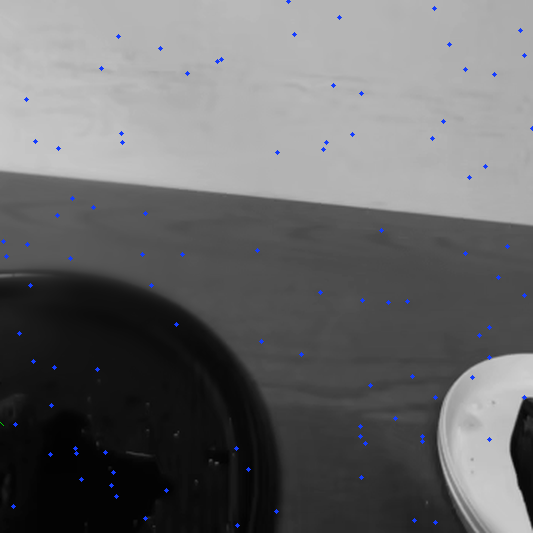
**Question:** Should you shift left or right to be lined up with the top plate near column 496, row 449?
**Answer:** right

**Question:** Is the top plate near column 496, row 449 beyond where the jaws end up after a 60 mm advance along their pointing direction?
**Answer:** yes

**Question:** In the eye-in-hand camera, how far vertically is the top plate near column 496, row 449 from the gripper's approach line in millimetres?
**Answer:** down by 148 mm

